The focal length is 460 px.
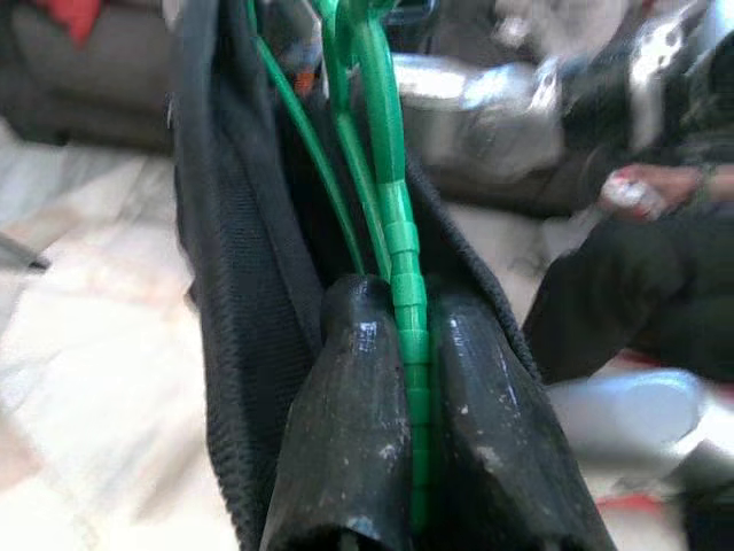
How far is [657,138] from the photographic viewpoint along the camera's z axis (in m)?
0.24

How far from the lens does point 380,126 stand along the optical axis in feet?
0.26

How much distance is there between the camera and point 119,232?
116.0cm

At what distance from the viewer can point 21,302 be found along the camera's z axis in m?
1.00

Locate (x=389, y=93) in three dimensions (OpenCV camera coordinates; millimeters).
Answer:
(4, -31, 79)

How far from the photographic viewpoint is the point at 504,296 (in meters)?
0.09

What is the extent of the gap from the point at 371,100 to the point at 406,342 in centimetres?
4.1

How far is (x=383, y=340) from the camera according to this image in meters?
0.07

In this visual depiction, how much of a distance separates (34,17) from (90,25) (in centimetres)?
11.1

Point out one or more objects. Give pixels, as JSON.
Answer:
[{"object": "green hanger", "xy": [395, 207]}]

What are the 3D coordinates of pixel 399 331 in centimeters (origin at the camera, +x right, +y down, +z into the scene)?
(0.5, 0.9, 7.4)

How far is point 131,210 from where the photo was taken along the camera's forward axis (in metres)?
1.22

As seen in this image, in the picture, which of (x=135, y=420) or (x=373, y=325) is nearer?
(x=373, y=325)

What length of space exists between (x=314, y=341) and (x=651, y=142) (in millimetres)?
236

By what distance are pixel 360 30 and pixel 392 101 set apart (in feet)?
0.04

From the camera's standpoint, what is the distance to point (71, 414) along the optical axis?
0.85 meters

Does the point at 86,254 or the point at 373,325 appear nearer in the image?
the point at 373,325

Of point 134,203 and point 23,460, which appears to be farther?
point 134,203
